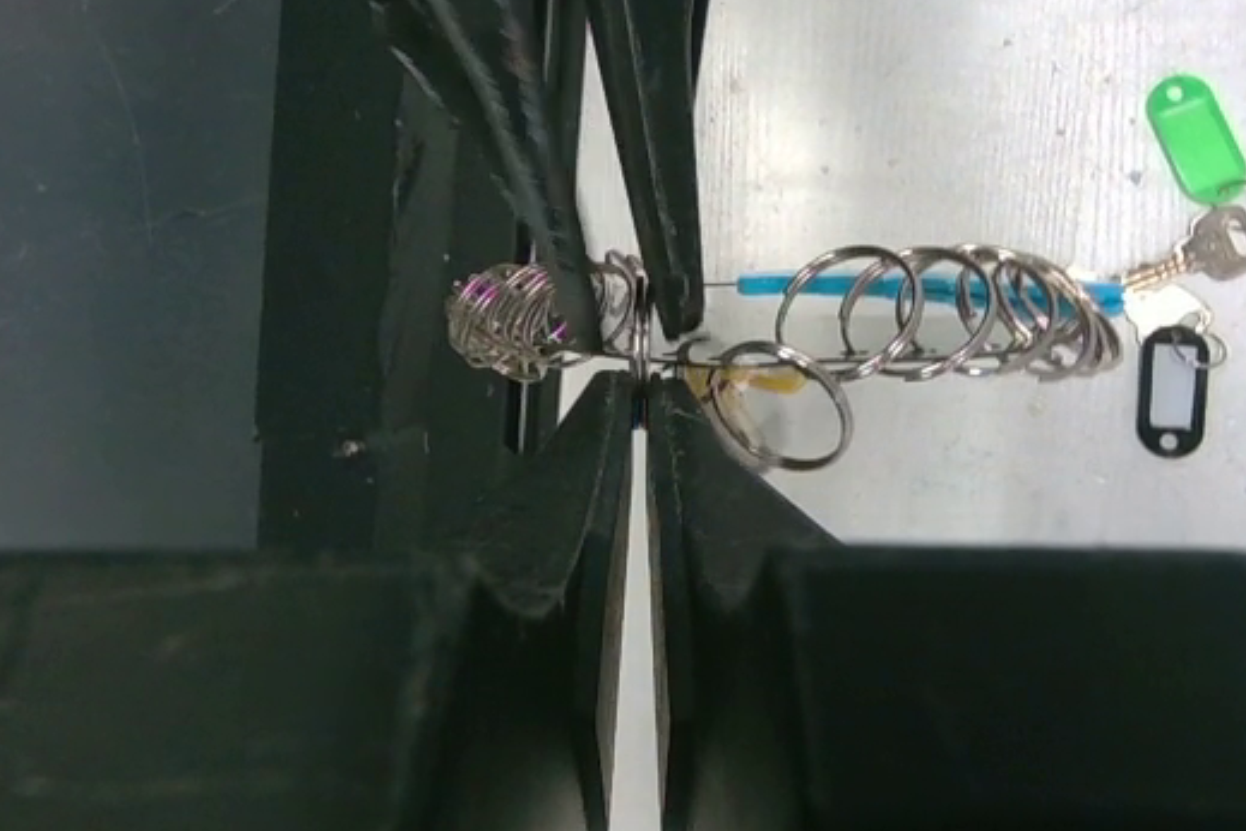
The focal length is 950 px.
How wide is the green-tagged key at (x=1187, y=121) from the gripper's point of view?
about 2.4 cm

how long the green-tagged key at (x=1187, y=121) in real life
about 5.0 cm

At what distance from the camera does the green-tagged key at (x=1187, y=121) appear?
about 34.1 cm

